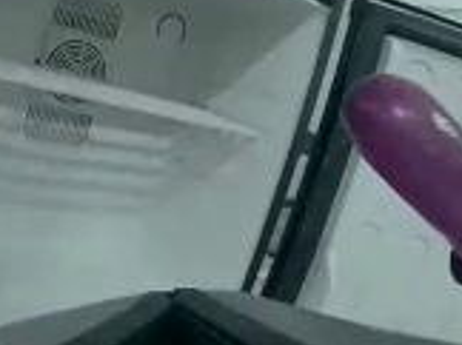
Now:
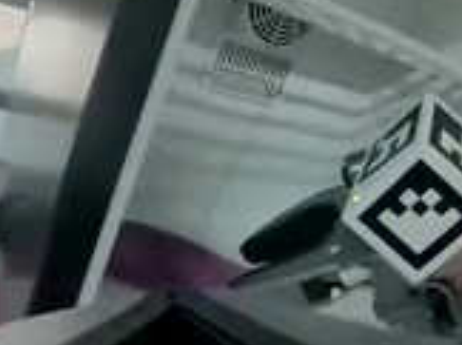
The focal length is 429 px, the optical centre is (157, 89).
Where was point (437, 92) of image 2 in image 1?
[211, 131]
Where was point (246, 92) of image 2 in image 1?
[59, 141]
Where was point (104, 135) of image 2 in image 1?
out of view
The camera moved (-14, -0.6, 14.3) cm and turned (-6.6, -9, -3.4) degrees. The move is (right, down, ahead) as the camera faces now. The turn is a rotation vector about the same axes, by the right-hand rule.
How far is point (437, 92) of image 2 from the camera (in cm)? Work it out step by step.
Same point in image 1: (211, 131)
Lens distortion: too large to triangulate
Depth by eye ~ 41.4 cm
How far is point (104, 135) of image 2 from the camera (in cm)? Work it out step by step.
Same point in image 1: out of view, so can't triangulate
Depth by eye ~ 16.3 cm
